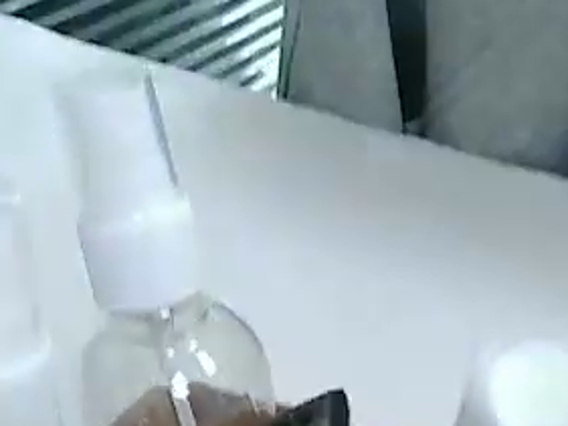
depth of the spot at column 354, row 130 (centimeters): 53.8
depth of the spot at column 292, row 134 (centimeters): 53.4
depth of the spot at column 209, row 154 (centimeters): 51.5
